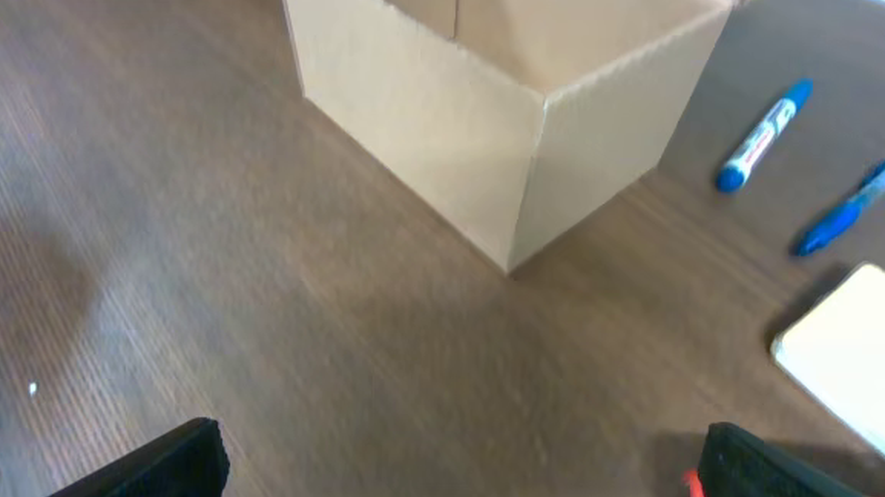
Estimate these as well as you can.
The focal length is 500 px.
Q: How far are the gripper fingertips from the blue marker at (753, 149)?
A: 294mm.
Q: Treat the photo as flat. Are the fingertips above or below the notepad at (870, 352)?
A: Below.
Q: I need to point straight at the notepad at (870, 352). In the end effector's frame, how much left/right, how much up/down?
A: Right: 184mm and down: 60mm.
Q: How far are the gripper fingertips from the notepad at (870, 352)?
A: 226mm.
